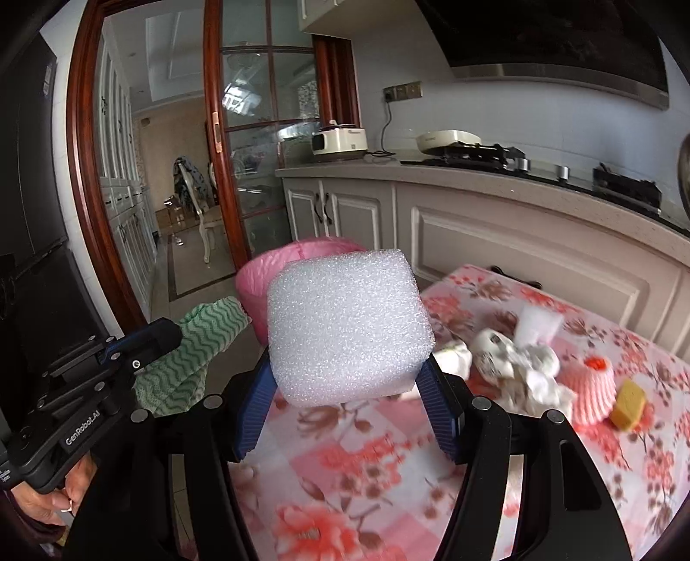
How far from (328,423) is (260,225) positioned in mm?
1382

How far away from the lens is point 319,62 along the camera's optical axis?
119.6 centimetres

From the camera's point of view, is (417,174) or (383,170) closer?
(417,174)

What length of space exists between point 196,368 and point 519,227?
0.57m

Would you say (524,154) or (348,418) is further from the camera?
(524,154)

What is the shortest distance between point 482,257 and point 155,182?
230.04 inches

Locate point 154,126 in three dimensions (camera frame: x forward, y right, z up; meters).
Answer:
(3.577, -3.874, 3.195)

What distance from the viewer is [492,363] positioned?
257 mm

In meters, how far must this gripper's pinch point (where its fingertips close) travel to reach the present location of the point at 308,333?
0.03

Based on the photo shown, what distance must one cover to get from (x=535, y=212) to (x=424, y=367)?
0.49m

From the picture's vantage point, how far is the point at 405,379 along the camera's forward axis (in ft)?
0.35

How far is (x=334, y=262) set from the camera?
0.417 feet

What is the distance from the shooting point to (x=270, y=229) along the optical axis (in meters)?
1.51

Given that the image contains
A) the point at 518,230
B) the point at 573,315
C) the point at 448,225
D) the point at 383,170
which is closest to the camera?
the point at 573,315

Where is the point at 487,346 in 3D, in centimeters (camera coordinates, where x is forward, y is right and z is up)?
(27.3, 16.2, -7.1)

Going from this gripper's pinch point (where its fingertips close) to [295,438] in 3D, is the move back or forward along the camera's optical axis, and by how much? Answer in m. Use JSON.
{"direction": "forward", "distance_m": 0.119}

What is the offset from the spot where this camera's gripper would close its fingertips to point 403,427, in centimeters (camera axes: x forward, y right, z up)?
(11.9, 5.8, -11.3)

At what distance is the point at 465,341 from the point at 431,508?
238 mm

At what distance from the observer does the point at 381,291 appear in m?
0.12

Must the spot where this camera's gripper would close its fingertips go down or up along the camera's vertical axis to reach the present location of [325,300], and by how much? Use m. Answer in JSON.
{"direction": "up", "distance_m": 0.030}

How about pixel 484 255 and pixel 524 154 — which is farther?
pixel 524 154

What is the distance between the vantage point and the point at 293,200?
122.9 centimetres

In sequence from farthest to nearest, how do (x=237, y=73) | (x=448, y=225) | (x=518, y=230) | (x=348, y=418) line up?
(x=237, y=73) → (x=448, y=225) → (x=518, y=230) → (x=348, y=418)

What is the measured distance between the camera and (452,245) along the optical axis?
61.8cm

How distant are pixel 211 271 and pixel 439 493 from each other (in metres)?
2.49

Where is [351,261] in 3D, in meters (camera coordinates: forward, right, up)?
(0.127, 0.002, 0.012)

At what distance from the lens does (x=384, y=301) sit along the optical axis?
113mm
